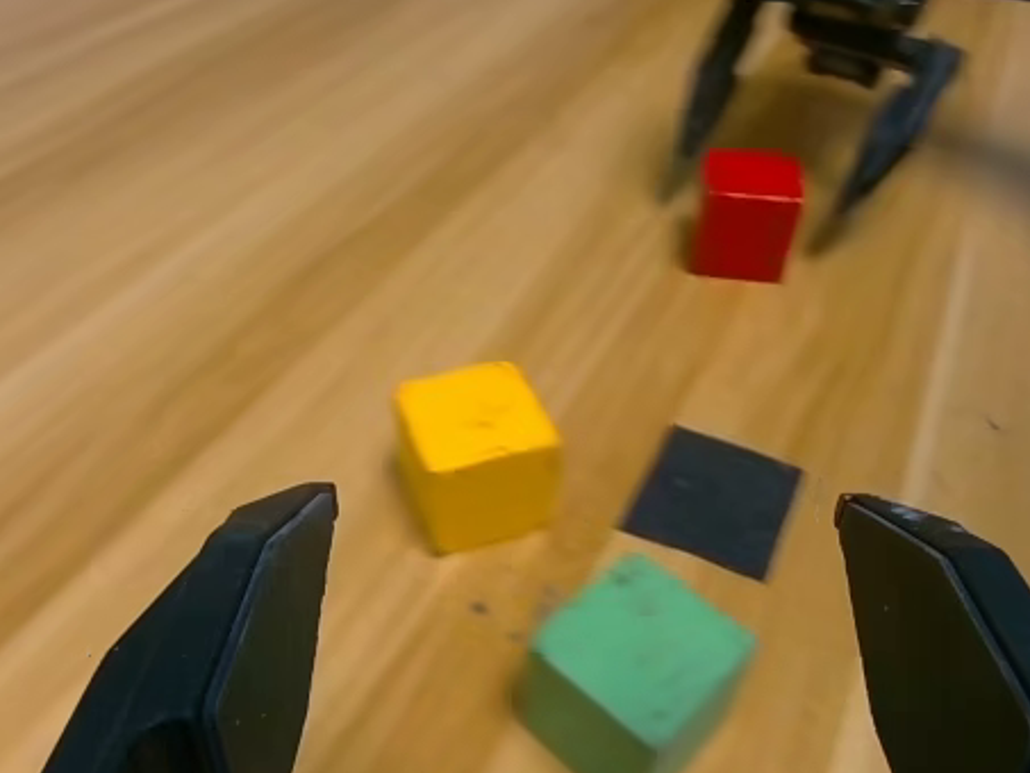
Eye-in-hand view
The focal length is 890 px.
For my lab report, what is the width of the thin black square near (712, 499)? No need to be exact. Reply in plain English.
That'd be about 5 centimeters.
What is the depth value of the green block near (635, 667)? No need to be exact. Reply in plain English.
About 21 centimeters from the camera.
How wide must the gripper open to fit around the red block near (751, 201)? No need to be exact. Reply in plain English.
4 centimeters, roughly.
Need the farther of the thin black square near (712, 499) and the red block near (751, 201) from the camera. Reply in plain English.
The red block, I'd say.
